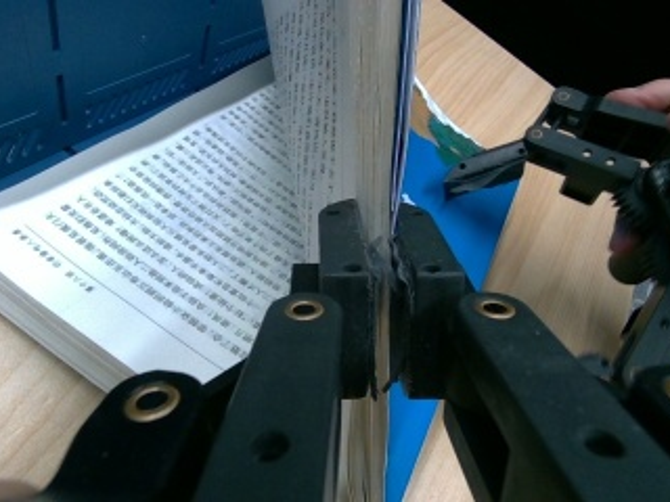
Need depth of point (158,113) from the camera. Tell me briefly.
Roughly 21.9 centimetres from the viewpoint.
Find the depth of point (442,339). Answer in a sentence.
Point (442,339) sits about 8.5 centimetres away.
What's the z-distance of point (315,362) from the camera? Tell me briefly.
Looks like 6.5 centimetres.
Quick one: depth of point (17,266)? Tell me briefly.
15.7 centimetres.
